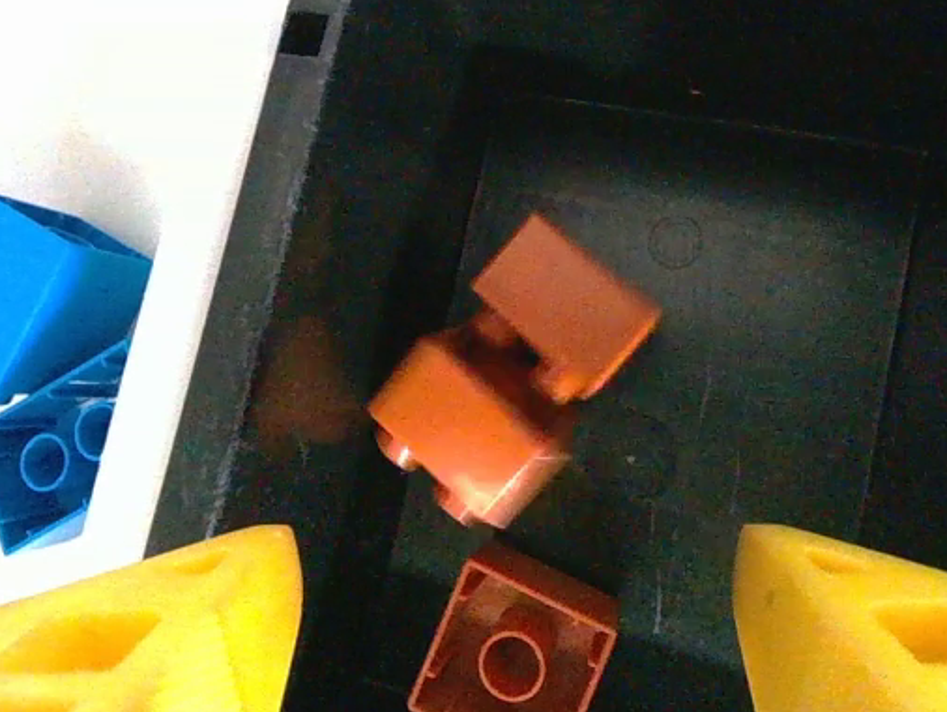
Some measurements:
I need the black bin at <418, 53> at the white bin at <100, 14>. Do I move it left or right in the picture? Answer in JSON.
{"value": "left"}
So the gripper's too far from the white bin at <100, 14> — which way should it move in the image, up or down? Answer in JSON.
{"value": "up"}
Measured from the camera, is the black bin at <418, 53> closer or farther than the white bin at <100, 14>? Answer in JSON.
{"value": "closer"}
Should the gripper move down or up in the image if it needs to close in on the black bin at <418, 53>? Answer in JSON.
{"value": "up"}
